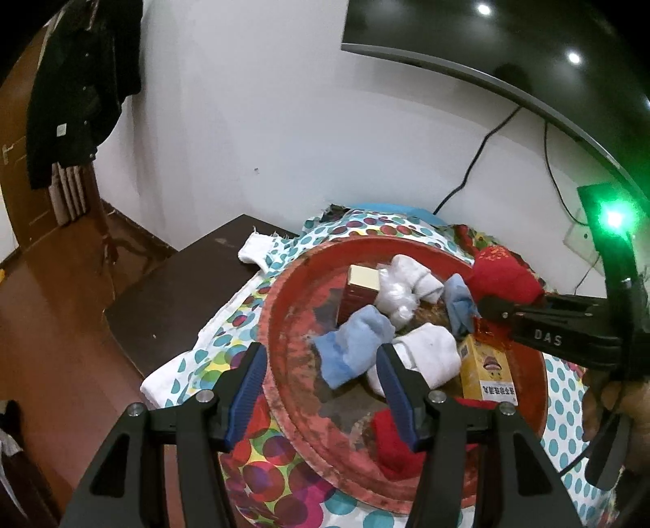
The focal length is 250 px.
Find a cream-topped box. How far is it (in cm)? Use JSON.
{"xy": [362, 284], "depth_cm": 21.3}
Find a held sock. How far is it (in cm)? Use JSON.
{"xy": [504, 275], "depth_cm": 17.0}
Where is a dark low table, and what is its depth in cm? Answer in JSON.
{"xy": [170, 292], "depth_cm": 43.6}
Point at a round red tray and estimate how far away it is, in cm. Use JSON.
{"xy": [280, 365], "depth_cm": 21.0}
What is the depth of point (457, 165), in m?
0.37
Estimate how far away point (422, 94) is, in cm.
32.9
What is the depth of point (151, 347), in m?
0.34
